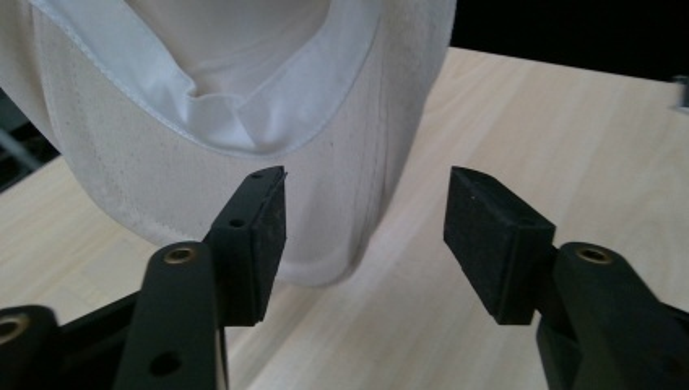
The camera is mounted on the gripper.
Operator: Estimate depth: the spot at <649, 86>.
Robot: 0.317 m
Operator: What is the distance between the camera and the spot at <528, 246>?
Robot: 0.078 m
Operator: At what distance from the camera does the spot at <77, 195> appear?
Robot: 0.356 m
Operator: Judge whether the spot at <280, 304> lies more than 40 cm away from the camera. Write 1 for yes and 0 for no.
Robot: 0
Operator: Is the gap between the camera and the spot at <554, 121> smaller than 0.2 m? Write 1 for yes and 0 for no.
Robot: 0
